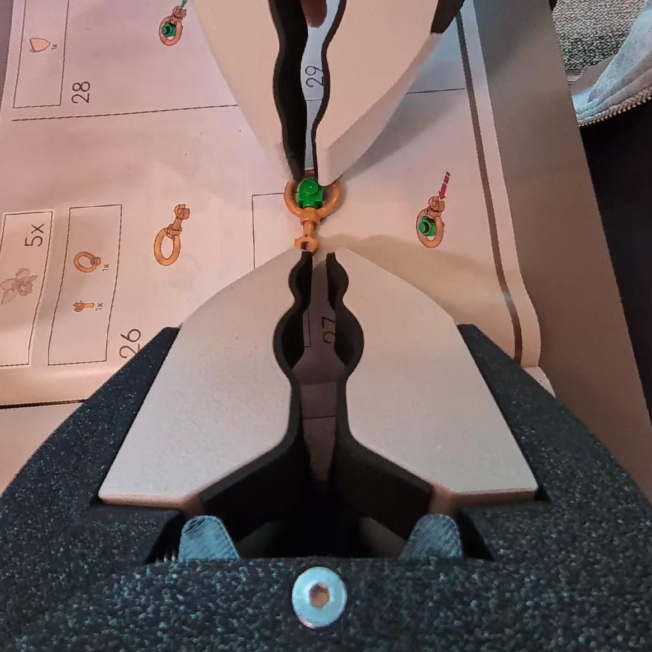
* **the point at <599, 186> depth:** 21 cm
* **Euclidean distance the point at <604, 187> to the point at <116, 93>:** 21 cm
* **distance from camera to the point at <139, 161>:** 15 cm
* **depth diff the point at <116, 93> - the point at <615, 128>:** -5 cm
